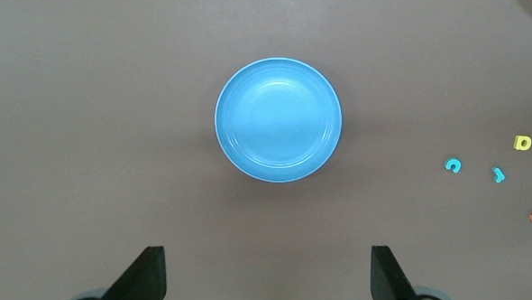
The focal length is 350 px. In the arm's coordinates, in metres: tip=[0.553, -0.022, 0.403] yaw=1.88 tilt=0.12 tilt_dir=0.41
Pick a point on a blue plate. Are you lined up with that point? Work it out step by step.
Blue plate: at (277, 117)
Spot straight below the gripper: (281, 107)
Error right in the image: about -0.008 m
Error up in the image: about -0.014 m
Image right, in the arm's axes = (cos(yaw), sin(yaw)) = (cos(1.88), sin(1.88)) = (-0.304, 0.953)
Image up, in the arm's axes = (-sin(yaw), cos(yaw)) = (-0.953, -0.304)
Move = error right * image right + error up * image up = -0.008 * (-0.304, 0.953) + (-0.014) * (-0.953, -0.304) = (0.016, -0.003) m
Target = tip + move = (0.553, -0.022) + (0.016, -0.003) = (0.569, -0.025) m
Length of the move = sqrt(0.016^2 + (-0.003)^2) = 0.016 m
Lined up (within 0.02 m)? 0.016 < 0.02, so yes
